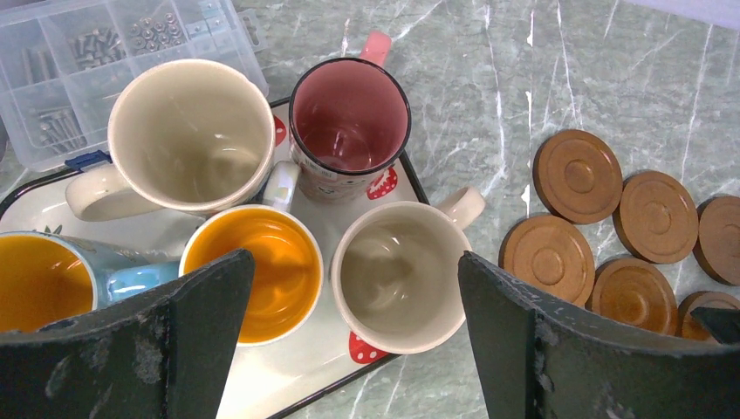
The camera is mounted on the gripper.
Q1. If the hand sits mid-frame, which side of it, right or left, has more room to spare because of the round brown wooden coaster at [545, 255]?
A1. Left.

Q2. Does hugging the left side of the frame give more or less clearance from the round brown wooden coaster at [545, 255] than hugging the right side?
A2. More.

